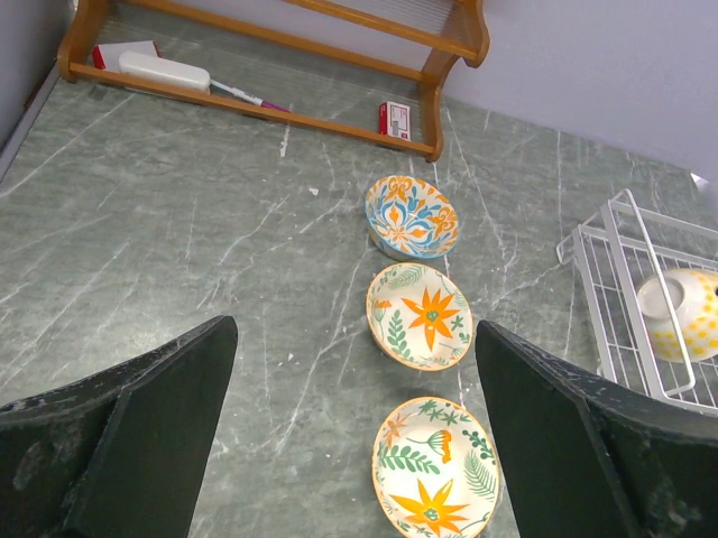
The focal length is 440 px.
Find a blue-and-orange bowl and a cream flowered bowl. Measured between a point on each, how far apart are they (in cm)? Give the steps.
Blue-and-orange bowl: at (412, 219), depth ≈ 57.2 cm
Cream flowered bowl: at (434, 470), depth ≈ 42.4 cm
Difference across the image ≈ 26.1 cm
Depth difference = 57.2 - 42.4 = 14.8 cm
Total distance = √(difference across the image² + depth difference²) = √(26.1² + 14.8²) = 30.0 cm
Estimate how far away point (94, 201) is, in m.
0.463
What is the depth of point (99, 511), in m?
0.076
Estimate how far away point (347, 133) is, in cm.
60.6
